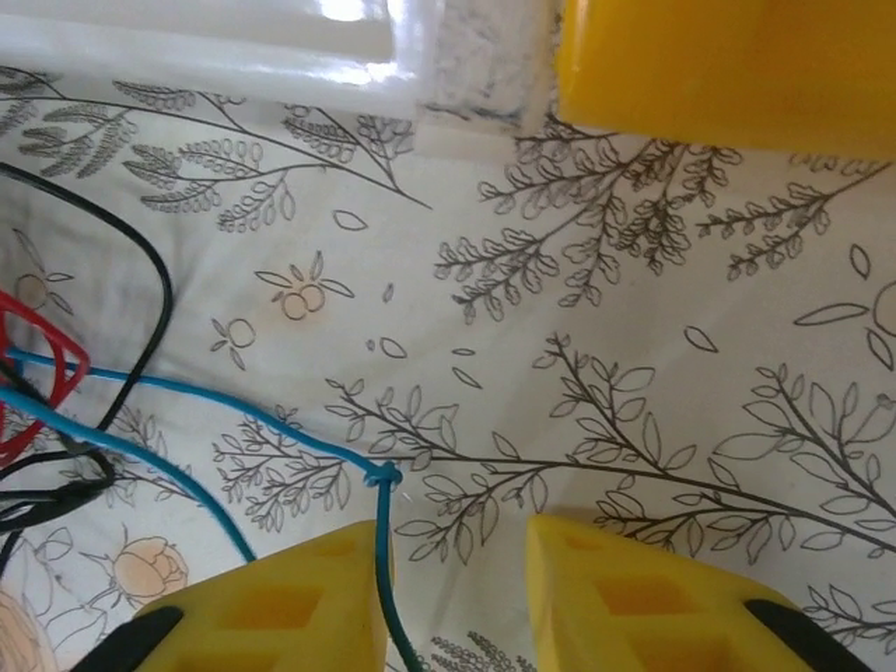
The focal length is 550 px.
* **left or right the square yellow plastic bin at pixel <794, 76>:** Right.
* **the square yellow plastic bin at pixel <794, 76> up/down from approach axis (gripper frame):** 72 mm up.
